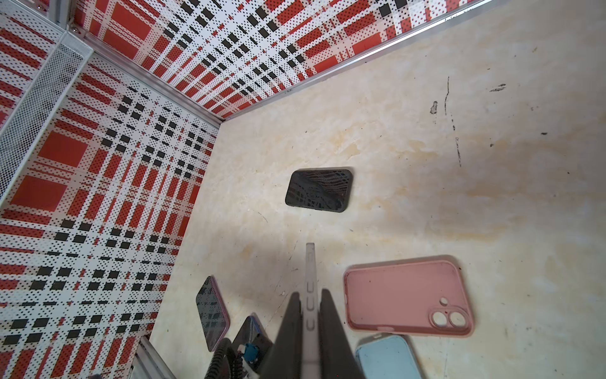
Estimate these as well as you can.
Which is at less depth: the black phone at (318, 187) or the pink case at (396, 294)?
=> It looks like the pink case is nearer.
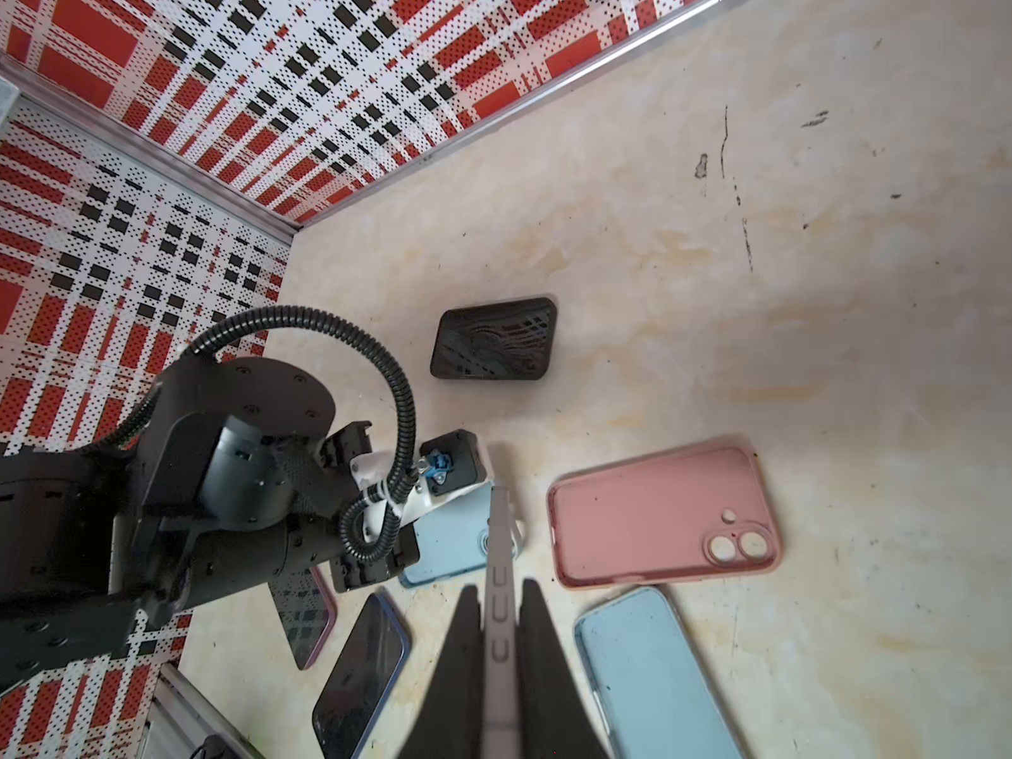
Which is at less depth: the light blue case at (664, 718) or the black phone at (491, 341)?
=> It looks like the light blue case is nearer.
